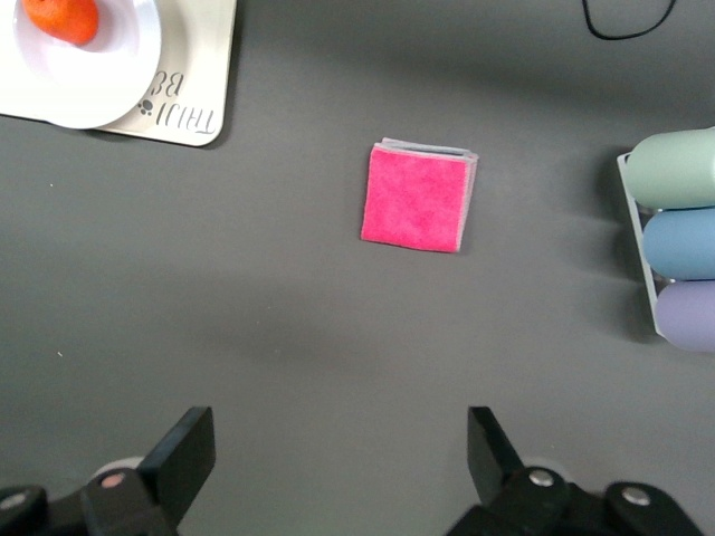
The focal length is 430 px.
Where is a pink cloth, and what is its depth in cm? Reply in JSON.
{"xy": [418, 183], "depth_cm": 51.3}
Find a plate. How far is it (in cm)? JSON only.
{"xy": [91, 83], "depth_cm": 55.6}
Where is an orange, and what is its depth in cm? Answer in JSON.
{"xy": [70, 21], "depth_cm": 50.2}
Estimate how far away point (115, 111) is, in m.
0.555
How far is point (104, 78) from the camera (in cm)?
55.3
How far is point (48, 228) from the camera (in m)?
0.596
